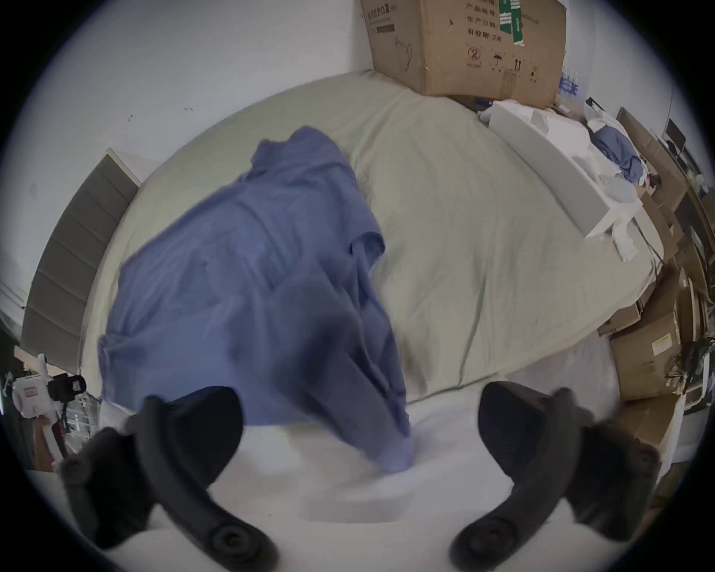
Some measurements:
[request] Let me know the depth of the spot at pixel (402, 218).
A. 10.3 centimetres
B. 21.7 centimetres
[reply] B
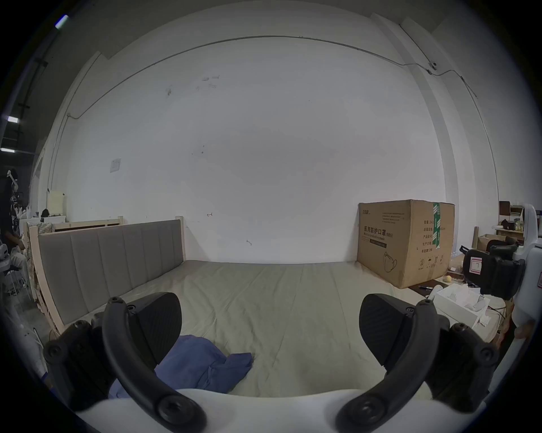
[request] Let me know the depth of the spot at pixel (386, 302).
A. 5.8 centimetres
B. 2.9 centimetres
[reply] A
